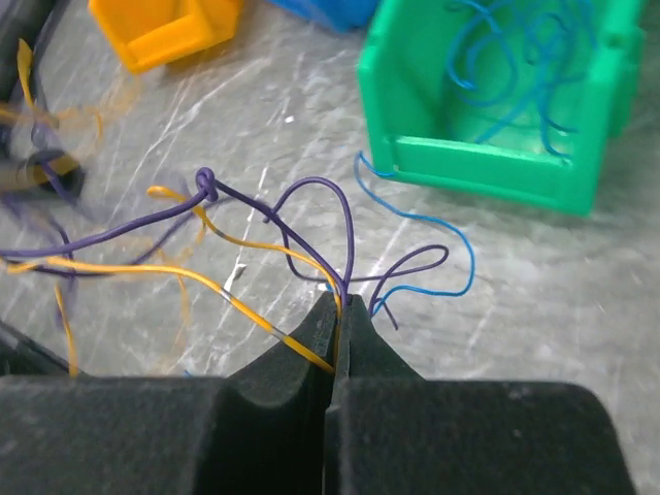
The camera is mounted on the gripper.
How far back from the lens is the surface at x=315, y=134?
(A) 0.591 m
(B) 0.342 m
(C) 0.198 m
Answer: B
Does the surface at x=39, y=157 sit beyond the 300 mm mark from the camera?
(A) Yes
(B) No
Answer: A
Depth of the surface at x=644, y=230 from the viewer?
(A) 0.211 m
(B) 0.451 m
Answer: A
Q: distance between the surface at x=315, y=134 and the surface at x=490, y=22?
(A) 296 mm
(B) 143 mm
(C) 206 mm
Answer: B
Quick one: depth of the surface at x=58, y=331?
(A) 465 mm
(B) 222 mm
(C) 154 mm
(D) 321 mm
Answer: A
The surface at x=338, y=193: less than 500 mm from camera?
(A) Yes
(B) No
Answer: A
